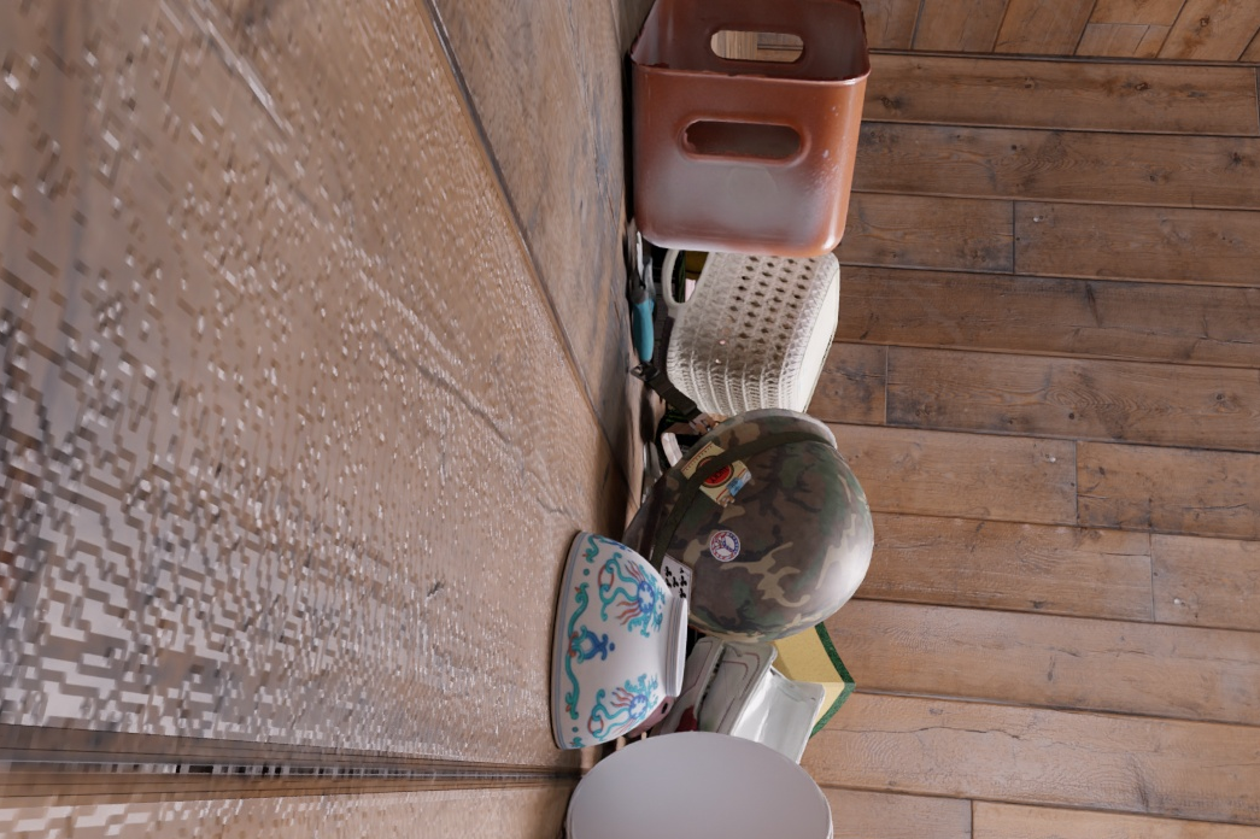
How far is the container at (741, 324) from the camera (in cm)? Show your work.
Edges: (670, 333), (835, 333)
Real size ≈ 16.0 cm
Size in the image = 835 − 670 = 165 px
Focal length ≈ 1110 px
Distance from the camera = focal length × real size / size in the image = 1110 × 16.0 / 165 = 107.6 cm
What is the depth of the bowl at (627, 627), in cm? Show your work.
Edges: (598, 534), (578, 749)
Real size ≈ 14.5 cm
Size in the image = √((598 − 578)² + (749 − 534)²) = 216 px
Distance from the camera = focal length × real size / size in the image = 1110 × 14.5 / 216 = 74.5 cm
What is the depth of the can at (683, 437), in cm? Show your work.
Edges: (661, 468), (712, 417)
Real size ≈ 7.3 cm
Size in the image = √((712 − 661)² + (468 − 417)²) = 72 px
Distance from the camera = focal length × real size / size in the image = 1110 × 7.3 / 72 = 112.5 cm
